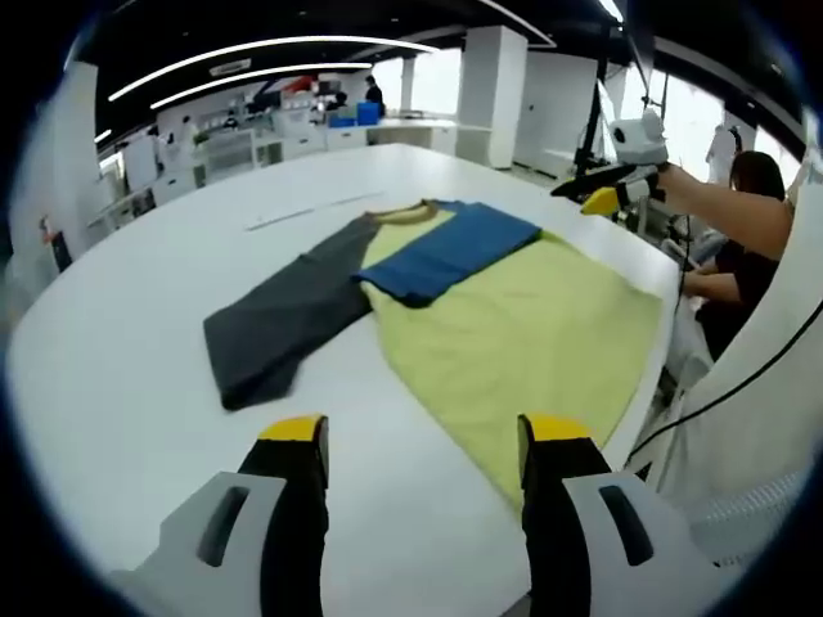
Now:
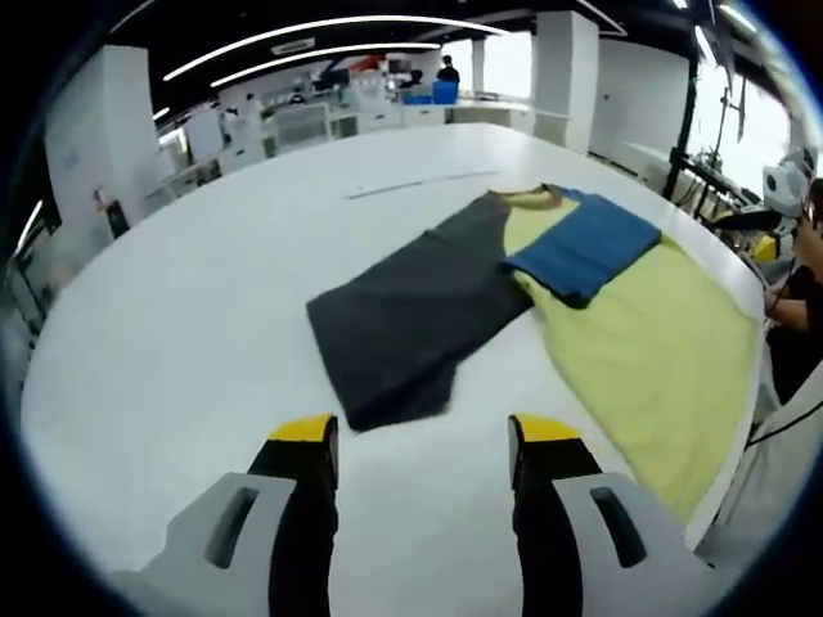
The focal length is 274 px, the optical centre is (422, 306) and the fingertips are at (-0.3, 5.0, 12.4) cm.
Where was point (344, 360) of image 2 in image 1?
[223, 362]
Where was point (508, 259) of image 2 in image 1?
[361, 271]
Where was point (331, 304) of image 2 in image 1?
[221, 319]
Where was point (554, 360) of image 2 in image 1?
[385, 353]
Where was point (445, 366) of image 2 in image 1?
[287, 362]
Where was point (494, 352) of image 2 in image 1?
[334, 349]
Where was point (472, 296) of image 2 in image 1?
[322, 305]
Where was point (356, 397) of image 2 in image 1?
[227, 388]
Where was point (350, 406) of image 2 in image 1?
[222, 396]
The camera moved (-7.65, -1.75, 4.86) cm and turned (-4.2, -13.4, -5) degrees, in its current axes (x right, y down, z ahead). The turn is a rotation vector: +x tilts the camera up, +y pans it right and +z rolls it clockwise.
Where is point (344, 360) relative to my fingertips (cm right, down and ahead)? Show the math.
Same point in image 1: (223, 362)
Lens distortion: too large to triangulate
Depth by eye ≈ 19.1 cm
Right of the camera ≈ -5.6 cm
Down from the camera ≈ 4.0 cm
Offset = (right, down, depth) - fingertips = (-5.6, 4.0, 19.1) - (-0.3, 5.0, 12.4) = (-5.3, -1.0, 6.7) cm
Would closing now pinch that exact spot? no
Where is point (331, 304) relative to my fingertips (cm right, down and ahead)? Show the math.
Same point in image 1: (221, 319)
Lens distortion: too large to triangulate
Depth by eye ≈ 22.8 cm
Right of the camera ≈ -7.9 cm
Down from the camera ≈ -0.2 cm
Offset = (right, down, depth) - fingertips = (-7.9, -0.2, 22.8) - (-0.3, 5.0, 12.4) = (-7.6, -5.2, 10.4) cm
Would closing now pinch that exact spot? no
